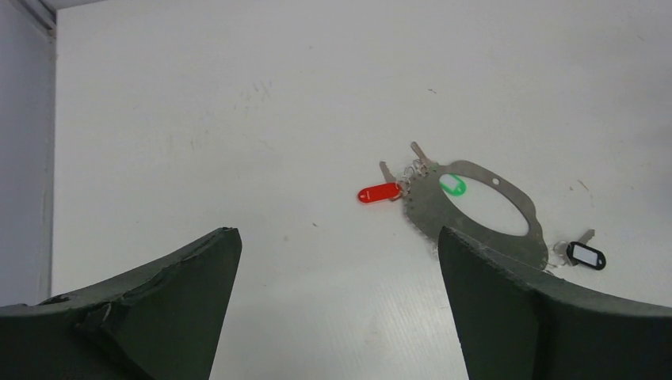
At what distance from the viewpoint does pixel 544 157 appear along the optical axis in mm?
417

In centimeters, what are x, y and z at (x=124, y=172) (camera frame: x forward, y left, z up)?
(42.3, 26.8, 2.6)

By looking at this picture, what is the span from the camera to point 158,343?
0.09m

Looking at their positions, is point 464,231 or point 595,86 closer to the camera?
point 464,231

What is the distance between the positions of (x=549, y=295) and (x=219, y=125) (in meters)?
0.43

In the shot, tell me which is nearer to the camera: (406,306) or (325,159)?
(406,306)

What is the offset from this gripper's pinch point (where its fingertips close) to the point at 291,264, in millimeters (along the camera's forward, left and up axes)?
(229, 52, -60)

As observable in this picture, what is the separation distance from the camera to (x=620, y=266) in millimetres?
370

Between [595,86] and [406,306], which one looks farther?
[595,86]

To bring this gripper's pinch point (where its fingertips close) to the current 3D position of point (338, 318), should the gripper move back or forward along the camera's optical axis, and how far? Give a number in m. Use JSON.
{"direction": "forward", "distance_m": 0.208}

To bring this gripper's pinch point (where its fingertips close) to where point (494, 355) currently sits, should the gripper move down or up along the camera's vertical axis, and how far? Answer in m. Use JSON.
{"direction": "down", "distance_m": 0.026}

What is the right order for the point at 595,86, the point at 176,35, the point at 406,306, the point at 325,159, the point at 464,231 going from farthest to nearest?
the point at 176,35, the point at 595,86, the point at 325,159, the point at 464,231, the point at 406,306

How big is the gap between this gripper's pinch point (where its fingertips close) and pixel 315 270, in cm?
23.7

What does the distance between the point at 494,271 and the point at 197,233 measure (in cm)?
36.3

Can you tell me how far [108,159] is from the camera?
430 mm

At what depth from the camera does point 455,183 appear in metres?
0.41

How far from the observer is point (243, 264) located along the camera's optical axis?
1.244 feet

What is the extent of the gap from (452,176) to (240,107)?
0.28m

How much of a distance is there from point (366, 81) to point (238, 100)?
0.17 m

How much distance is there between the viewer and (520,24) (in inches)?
19.47

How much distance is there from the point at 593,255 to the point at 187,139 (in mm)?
496

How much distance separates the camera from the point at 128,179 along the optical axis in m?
0.42

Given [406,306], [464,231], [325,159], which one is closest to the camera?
[406,306]

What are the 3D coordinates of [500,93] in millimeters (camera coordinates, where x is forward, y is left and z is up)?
(452, -211, 132)

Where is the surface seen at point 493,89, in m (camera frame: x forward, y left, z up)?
(0.454, -0.203, 0.138)

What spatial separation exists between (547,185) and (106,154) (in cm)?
54.5

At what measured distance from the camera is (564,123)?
0.43m
